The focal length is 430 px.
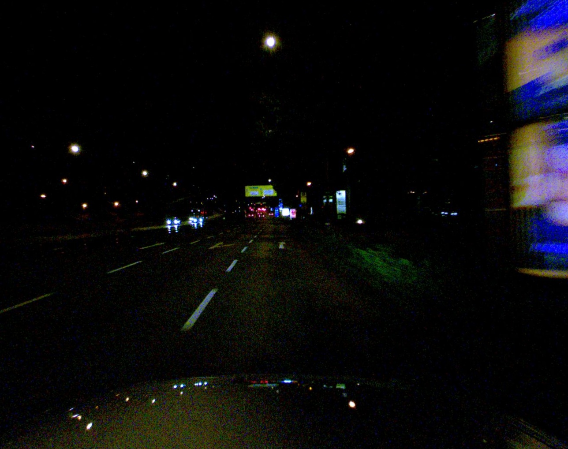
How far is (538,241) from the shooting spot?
497cm

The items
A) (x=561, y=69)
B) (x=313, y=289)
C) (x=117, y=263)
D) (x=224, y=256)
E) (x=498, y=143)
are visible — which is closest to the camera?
(x=561, y=69)

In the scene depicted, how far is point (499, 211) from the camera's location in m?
5.40

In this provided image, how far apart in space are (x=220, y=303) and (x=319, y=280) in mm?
3152

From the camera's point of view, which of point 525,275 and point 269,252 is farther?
point 269,252

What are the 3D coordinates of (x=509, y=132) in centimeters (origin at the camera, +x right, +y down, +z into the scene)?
(263, -106, 513)

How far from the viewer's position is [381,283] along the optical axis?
8.84 metres

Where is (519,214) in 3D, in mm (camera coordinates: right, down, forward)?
(2722, -115, 5118)

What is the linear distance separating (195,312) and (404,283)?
3956 mm

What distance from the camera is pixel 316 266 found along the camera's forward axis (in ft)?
41.4

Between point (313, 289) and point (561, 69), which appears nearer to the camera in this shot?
point (561, 69)

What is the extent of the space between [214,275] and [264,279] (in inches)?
58.5

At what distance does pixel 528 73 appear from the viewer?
16.4 ft

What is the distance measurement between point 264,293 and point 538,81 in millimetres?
5629

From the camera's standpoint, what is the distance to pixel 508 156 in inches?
203

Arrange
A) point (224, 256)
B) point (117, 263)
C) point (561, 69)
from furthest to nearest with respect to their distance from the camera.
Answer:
point (224, 256)
point (117, 263)
point (561, 69)

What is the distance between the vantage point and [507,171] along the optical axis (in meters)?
5.25

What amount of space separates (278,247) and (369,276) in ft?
36.0

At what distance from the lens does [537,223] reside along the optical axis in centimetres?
499

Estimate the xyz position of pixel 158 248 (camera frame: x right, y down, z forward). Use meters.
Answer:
(-5.83, 1.14, 19.59)

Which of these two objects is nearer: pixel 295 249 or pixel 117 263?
pixel 117 263

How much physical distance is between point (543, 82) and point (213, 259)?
11.9 m

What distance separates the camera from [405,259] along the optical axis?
9.16 m
